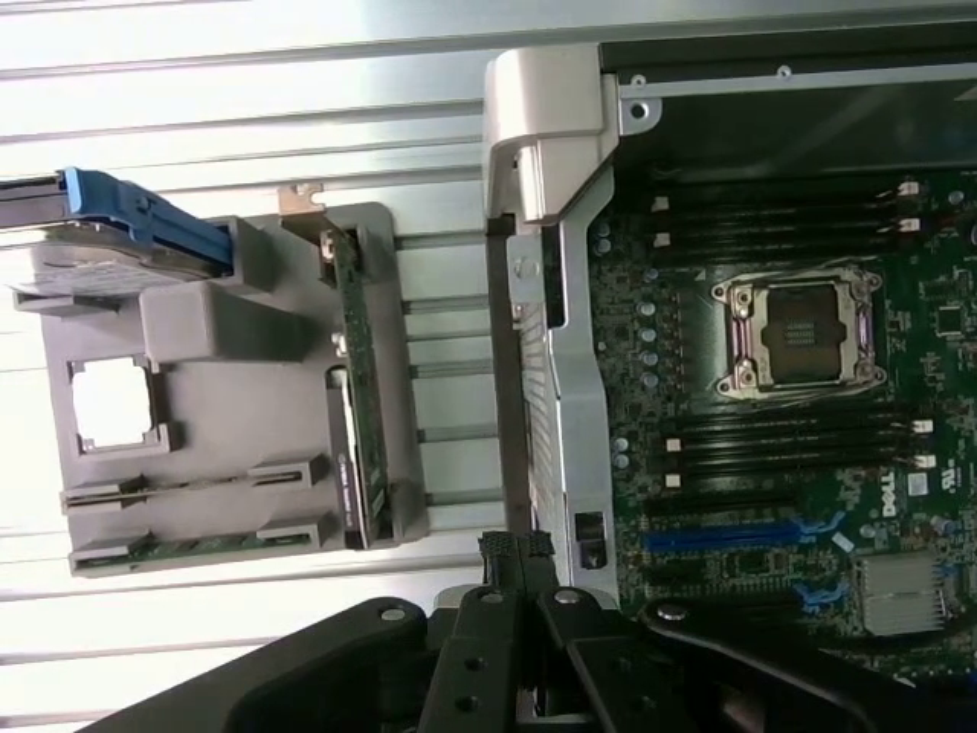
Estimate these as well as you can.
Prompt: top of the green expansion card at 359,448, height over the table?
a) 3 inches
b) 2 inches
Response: a

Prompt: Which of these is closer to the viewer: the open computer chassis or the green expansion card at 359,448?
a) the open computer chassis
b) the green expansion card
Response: b

